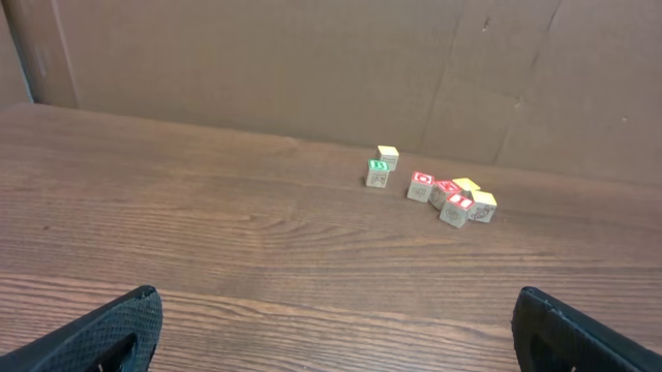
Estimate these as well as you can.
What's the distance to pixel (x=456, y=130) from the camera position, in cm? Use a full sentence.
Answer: In this image, the depth of pixel (x=456, y=130) is roughly 60.6 cm.
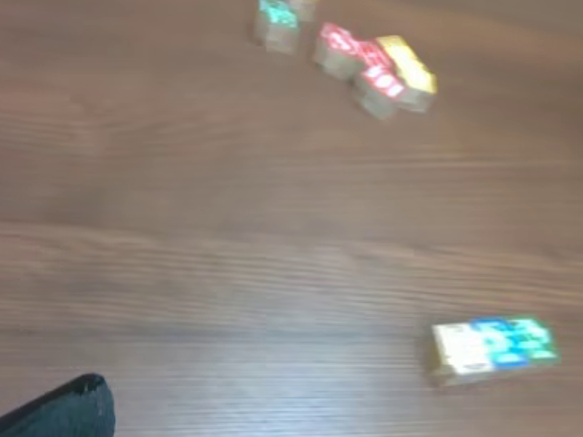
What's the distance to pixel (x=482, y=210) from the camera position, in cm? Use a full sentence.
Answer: In this image, the depth of pixel (x=482, y=210) is roughly 45.6 cm.
